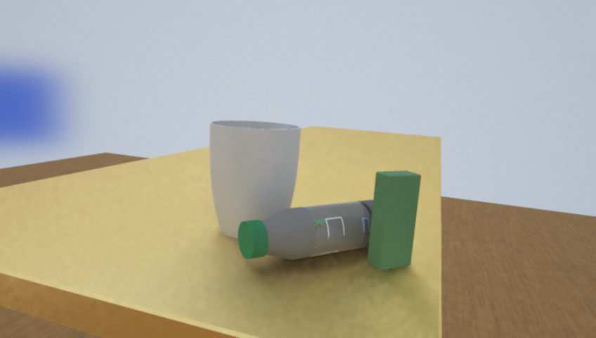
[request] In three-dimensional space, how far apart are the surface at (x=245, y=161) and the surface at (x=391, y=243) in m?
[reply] 0.142
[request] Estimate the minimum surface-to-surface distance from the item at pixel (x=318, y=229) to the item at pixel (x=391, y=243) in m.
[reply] 0.012
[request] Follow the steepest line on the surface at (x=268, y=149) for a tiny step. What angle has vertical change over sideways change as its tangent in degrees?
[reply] 89
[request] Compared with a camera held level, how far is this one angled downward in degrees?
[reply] 11
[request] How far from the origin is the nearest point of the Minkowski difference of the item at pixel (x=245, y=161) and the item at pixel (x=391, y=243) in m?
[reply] 0.083
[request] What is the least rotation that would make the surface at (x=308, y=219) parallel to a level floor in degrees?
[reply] 41
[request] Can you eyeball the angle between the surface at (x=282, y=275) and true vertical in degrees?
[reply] 90
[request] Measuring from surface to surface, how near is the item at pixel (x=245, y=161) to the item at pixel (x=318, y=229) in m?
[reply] 0.020
